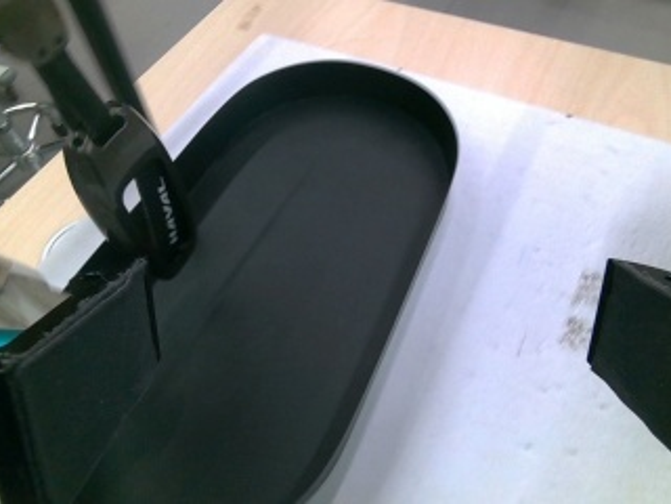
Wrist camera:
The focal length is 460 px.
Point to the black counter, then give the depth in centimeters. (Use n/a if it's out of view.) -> n/a
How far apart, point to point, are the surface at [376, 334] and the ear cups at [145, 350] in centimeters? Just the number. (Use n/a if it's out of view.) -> n/a
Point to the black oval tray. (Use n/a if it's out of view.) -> [302, 274]
